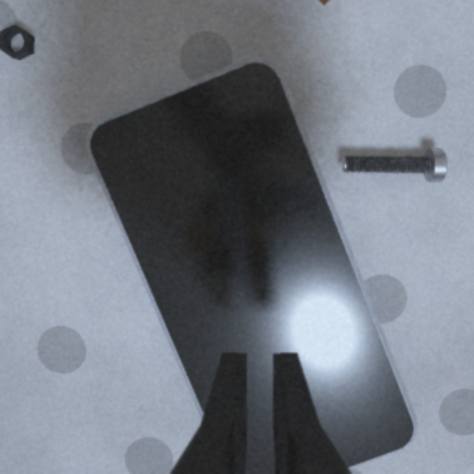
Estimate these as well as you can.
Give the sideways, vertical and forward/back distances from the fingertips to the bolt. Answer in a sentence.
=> I'd say 4.7 cm right, 5.6 cm up and 3.9 cm forward.
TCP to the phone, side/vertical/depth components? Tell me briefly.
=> About 0.3 cm left, 2.5 cm up and 3.8 cm forward.
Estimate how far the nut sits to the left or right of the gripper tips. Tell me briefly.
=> Something like 8.5 cm left.
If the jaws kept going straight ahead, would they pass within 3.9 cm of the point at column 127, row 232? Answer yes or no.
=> no
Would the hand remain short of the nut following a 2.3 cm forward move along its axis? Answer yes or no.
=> yes
